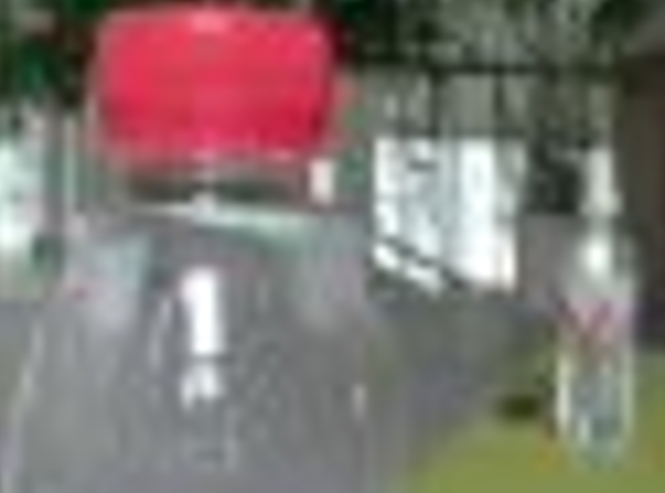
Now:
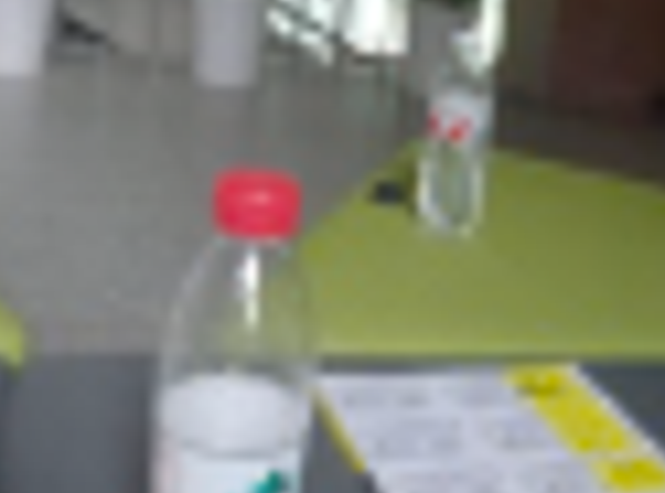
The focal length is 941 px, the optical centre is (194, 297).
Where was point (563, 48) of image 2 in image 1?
out of view
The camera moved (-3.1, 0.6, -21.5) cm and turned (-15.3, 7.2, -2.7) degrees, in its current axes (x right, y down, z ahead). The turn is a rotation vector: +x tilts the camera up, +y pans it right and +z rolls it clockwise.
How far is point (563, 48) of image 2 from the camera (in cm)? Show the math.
Match in image 1: out of view, so can't triangulate
Estimated depth ≈ 411.0 cm
